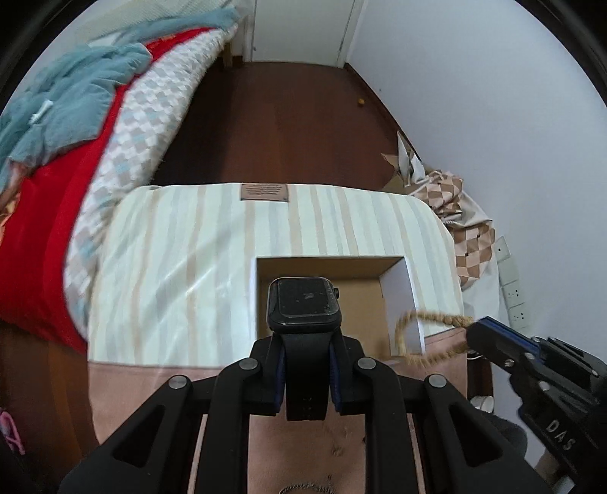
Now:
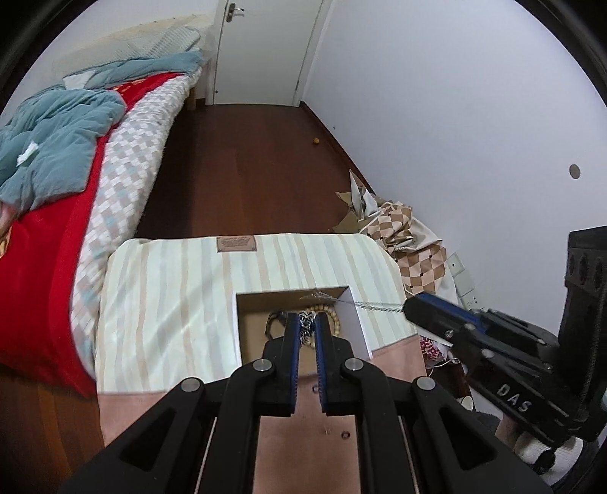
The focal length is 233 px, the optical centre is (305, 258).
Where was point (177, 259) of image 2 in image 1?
[191, 207]
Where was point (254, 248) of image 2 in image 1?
[286, 198]
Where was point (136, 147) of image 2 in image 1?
[159, 93]
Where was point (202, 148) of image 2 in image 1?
[237, 102]
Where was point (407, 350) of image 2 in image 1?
[452, 343]
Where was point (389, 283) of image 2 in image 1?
[442, 258]
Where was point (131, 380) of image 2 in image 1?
[123, 349]
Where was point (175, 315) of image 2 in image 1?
[179, 274]
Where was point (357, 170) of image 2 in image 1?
[404, 134]
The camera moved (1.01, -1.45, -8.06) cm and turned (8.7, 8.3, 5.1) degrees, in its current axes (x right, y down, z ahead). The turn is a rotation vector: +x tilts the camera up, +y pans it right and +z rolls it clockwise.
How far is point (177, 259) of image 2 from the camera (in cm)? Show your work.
In image 1: (191, 207)
Lens distortion: too large to triangulate
Estimated depth ~ 37.2 cm
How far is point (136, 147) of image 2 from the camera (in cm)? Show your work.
In image 1: (159, 93)
Lens distortion: too large to triangulate
Estimated depth ~ 48.9 cm
